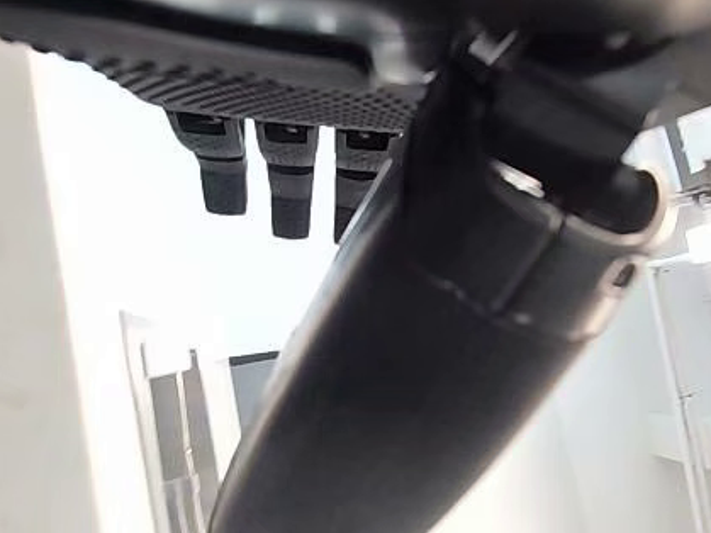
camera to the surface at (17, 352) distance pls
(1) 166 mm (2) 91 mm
(1)
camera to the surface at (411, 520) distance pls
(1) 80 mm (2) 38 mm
(1)
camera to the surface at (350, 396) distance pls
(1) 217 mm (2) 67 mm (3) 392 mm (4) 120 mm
(2)
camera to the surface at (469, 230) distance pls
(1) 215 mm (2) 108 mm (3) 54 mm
(3)
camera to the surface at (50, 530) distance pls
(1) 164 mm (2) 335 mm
(1)
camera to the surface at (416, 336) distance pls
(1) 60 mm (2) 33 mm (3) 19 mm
(1)
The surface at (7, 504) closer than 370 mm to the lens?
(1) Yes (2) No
(1)
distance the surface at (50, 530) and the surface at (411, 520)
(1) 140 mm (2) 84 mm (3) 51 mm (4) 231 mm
(1)
